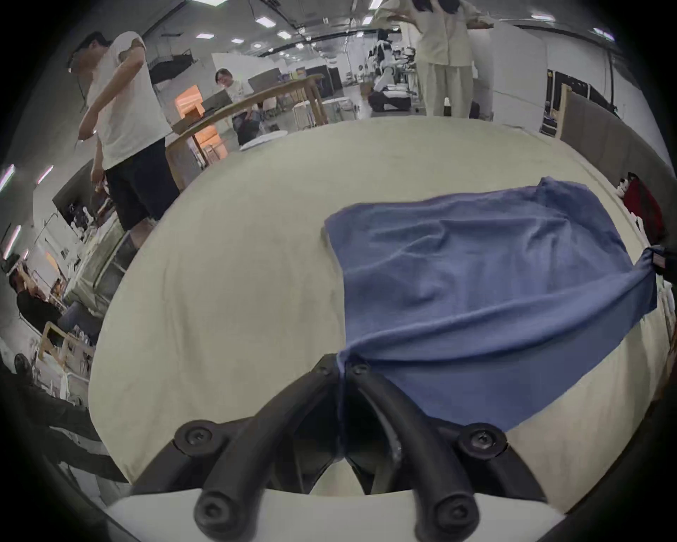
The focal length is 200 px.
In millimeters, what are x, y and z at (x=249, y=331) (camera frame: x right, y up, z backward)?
(-102, -68, -208)

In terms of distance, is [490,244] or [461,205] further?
[461,205]

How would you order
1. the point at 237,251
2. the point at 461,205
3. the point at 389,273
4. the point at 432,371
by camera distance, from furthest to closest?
the point at 237,251
the point at 461,205
the point at 389,273
the point at 432,371

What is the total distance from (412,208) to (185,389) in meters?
0.384

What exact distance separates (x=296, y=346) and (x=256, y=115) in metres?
2.687

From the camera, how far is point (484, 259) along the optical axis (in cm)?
19.3

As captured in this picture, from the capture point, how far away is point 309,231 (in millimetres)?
289

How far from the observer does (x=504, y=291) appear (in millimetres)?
164

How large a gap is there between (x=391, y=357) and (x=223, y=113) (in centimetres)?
191.8

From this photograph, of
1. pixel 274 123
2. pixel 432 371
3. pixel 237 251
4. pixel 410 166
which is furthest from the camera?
pixel 274 123

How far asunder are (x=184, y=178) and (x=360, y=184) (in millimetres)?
2326

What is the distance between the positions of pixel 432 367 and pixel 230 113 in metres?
1.936

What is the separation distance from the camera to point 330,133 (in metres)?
0.596

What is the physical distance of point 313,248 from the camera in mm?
264

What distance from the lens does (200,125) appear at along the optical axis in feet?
3.736

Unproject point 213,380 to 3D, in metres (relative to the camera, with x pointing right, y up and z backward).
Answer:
(-0.142, -0.123, -0.176)

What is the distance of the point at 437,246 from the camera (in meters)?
0.216

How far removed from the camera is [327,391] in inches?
3.15

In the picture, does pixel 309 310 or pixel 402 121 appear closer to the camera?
pixel 309 310

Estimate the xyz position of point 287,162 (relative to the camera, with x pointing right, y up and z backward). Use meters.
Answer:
(-0.145, 0.305, -0.495)

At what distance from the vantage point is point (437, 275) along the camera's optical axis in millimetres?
195

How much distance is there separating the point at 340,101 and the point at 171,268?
2199 millimetres
